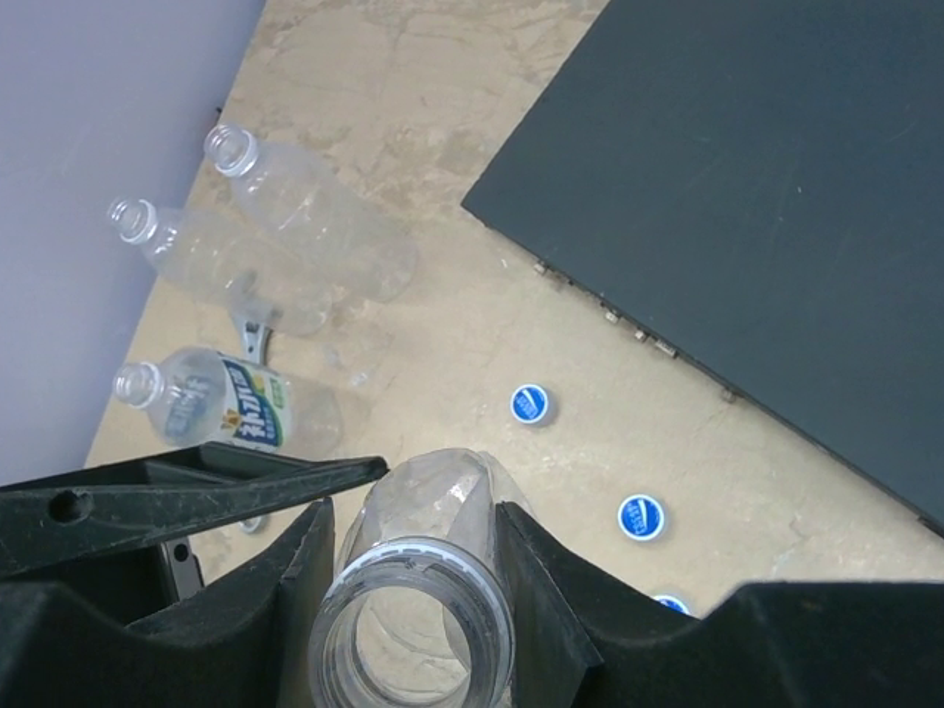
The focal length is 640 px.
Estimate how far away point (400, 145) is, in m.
0.603
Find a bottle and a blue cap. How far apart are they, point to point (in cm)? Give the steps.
Bottle: pixel (314, 217), depth ≈ 45.4 cm
Blue cap: pixel (640, 515), depth ≈ 41.3 cm
Gap in the image plane ≈ 29.7 cm
Depth gap = 45.4 - 41.3 = 4.1 cm
Distance = √(gap in the image plane² + depth gap²) = √(29.7² + 4.1²) = 30.0 cm
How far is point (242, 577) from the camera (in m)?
0.092
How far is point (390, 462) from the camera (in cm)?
53.1
